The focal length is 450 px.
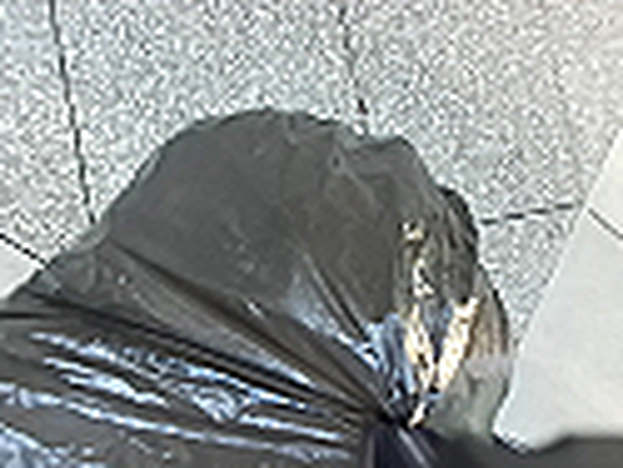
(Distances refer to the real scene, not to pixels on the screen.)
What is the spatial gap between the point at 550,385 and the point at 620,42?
1024 mm

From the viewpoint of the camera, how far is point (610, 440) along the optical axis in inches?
5.26

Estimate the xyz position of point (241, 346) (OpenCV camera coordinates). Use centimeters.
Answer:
(-2.3, 3.7, 14.9)

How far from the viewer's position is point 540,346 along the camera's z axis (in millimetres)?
1093

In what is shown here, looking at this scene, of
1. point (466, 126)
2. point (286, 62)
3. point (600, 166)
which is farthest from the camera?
point (600, 166)

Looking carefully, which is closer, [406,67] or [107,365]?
[107,365]

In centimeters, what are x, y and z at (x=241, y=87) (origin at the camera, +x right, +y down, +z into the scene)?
(-14.0, -29.6, 91.0)

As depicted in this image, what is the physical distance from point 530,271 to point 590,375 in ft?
1.041

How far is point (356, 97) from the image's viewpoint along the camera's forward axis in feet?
3.271

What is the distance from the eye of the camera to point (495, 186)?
3.615ft

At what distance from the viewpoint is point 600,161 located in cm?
123.6

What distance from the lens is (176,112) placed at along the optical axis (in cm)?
85.9

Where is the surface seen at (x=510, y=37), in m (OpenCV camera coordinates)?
(0.521, -0.515, 1.178)

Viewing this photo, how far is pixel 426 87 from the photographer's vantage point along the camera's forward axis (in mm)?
1065

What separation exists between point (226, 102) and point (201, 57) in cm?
9.9

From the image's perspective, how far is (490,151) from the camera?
1.108m

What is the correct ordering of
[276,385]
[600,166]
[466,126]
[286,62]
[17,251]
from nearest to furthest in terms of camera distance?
[276,385], [17,251], [286,62], [466,126], [600,166]

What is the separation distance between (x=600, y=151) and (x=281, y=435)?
1.397 meters

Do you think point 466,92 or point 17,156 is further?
point 466,92

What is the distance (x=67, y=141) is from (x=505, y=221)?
3.144 ft

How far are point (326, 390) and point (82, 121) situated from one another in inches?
31.98

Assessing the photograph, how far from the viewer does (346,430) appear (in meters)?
0.137

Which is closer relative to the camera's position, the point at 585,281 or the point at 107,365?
the point at 107,365
